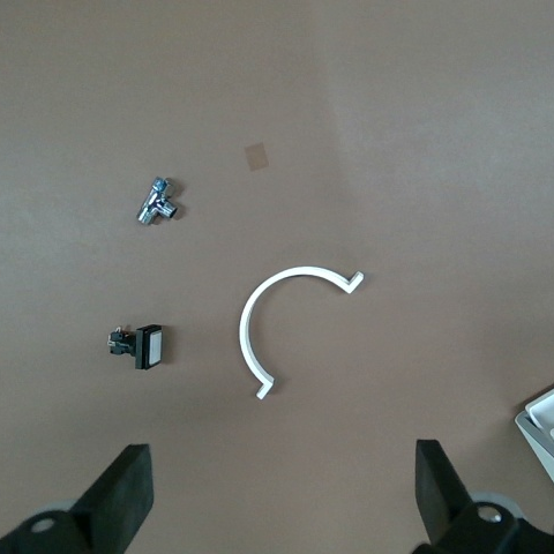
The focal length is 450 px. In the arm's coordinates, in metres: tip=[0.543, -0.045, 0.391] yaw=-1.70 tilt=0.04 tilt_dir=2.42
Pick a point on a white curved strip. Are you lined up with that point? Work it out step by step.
White curved strip: at (347, 285)
Spot straight below the gripper: (313, 293)
Offset right in the picture: about 0.042 m
Offset up in the picture: about 0.011 m
Picture right, in the arm's axes = (cos(yaw), sin(yaw)) = (cos(-1.70), sin(-1.70)) = (-0.129, -0.992)
Picture up, in the arm's axes = (-sin(yaw), cos(yaw)) = (0.992, -0.129)
Move = offset right * picture right + offset up * picture up = 0.042 * (-0.129, -0.992) + 0.011 * (0.992, -0.129) = (0.005, -0.043) m
New position = tip + move = (0.543, -0.045) + (0.005, -0.043) = (0.548, -0.088) m
Distance to move = sqrt(0.005^2 + (-0.043)^2) = 0.043 m
Lined up (within 0.02 m)? 0.043 >= 0.02, so no
